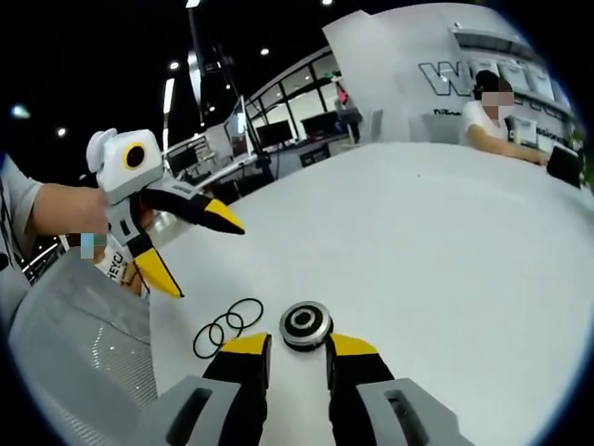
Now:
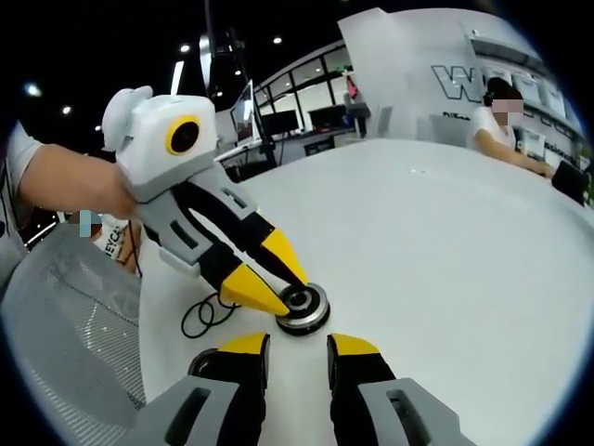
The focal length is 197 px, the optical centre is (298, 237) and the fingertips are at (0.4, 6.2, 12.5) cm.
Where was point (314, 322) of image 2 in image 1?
[317, 339]
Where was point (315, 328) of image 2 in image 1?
[318, 344]
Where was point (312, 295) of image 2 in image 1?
[315, 314]
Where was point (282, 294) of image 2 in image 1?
[286, 313]
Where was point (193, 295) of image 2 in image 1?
[202, 317]
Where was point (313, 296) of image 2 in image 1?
[316, 315]
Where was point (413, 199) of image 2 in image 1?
[409, 205]
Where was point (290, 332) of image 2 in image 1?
[295, 348]
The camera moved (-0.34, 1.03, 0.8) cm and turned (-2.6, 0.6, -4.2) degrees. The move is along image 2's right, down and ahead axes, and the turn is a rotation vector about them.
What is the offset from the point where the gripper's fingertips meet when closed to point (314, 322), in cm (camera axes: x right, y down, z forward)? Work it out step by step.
Same point in image 1: (317, 339)
Lens distortion: small
Without the rotation = (317, 339) rotated by (2.6, -0.6, 4.2) degrees = (308, 329)
Shift in y = 329 - 322 = 7 px, too small to triangulate
Depth ~ 12.9 cm
Right of the camera ~ 1.1 cm
Down from the camera ~ 6.0 cm
Offset = (right, down, depth) - fingertips = (1.1, 6.0, 12.9) - (0.4, 6.2, 12.5) = (0.7, -0.2, 0.4) cm
Between the fingers? yes
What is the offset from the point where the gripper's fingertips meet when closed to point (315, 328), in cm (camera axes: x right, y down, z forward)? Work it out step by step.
Same point in image 1: (318, 344)
Lens distortion: too large to triangulate
Depth ~ 13.3 cm
Right of the camera ~ 1.2 cm
Down from the camera ~ 6.7 cm
Offset = (right, down, depth) - fingertips = (1.2, 6.7, 13.3) - (0.4, 6.2, 12.5) = (0.8, 0.5, 0.8) cm
Between the fingers? maybe
